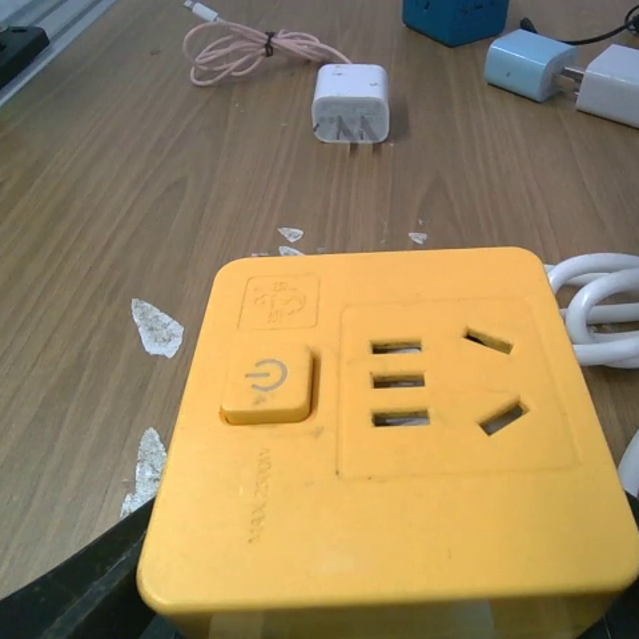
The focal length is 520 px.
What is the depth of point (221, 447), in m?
0.069
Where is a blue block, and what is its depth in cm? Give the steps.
Pixel: (457, 23)
Opposite edges: (405, 23), (505, 23)
Size in pixels = 505 - 405 = 100 px
Actual size ≈ 7.8 cm
Distance = focal length × actual size / size in pixels = 520 × 7.8 / 100 = 40.6 cm
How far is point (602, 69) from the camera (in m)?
0.303
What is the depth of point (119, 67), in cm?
36.1
